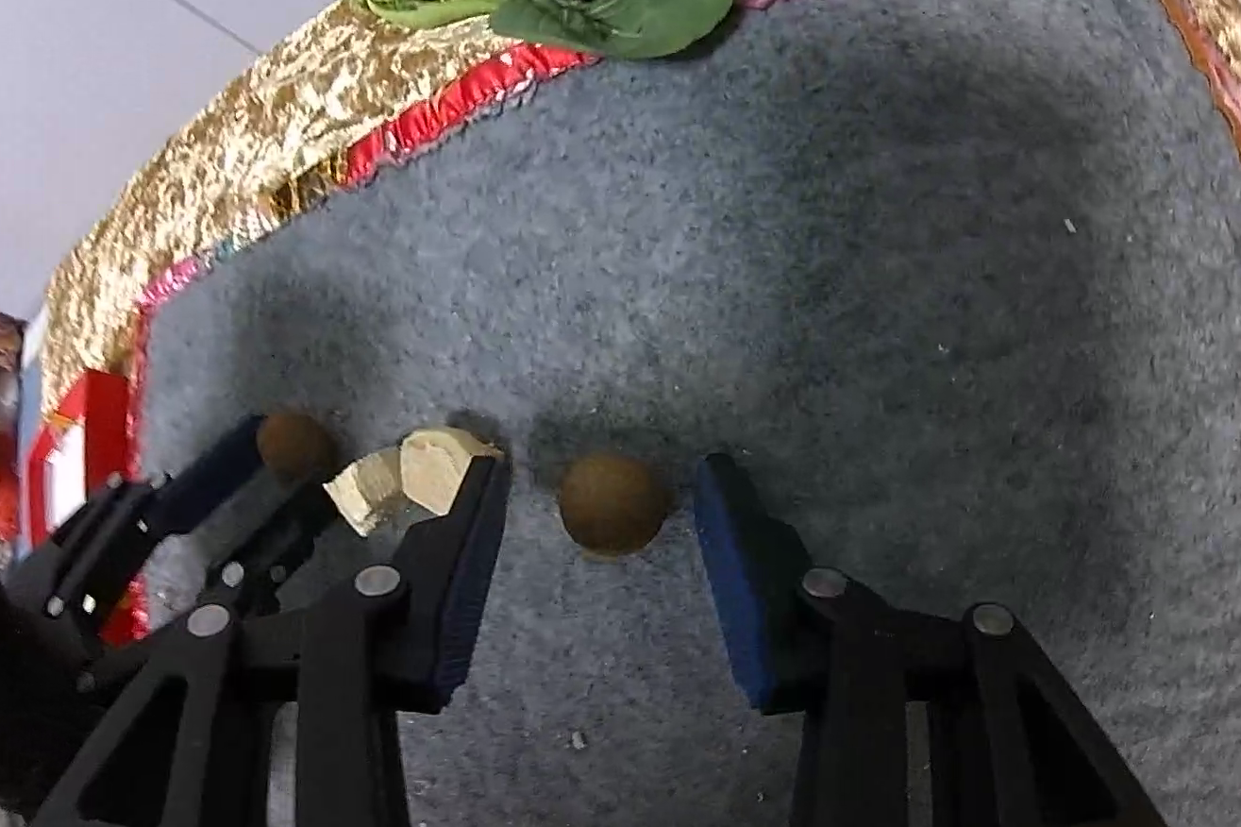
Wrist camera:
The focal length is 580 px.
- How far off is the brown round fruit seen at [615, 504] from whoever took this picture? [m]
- About 0.109 m from the camera.
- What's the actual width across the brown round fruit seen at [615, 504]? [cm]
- 2.2 cm, roughly.
